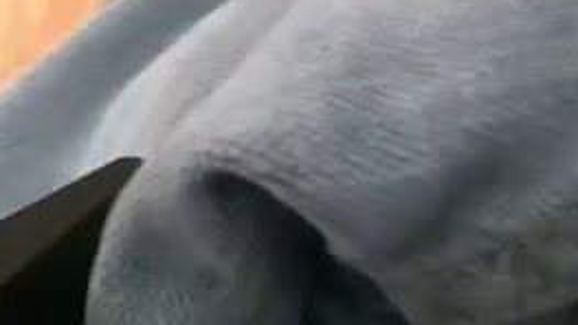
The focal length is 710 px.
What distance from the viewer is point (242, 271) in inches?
3.13

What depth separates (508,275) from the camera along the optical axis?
72mm

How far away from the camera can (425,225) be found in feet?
0.234

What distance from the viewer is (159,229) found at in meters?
0.078

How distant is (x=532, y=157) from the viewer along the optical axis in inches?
2.79

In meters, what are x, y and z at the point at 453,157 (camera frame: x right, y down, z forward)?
(0.016, -0.001, 0.070)

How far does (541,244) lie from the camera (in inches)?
2.80

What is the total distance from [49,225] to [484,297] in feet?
0.158

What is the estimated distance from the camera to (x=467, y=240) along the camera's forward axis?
0.072 m

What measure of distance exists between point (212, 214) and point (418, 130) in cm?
2.4

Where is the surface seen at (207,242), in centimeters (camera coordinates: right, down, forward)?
(-0.9, 0.8, 7.8)

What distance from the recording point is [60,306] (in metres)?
0.084

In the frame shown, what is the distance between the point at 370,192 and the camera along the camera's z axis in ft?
0.229

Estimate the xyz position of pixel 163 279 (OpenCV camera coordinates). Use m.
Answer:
(-0.013, 0.012, 0.079)

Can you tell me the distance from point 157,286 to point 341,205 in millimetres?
23

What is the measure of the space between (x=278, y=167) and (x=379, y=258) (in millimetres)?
13
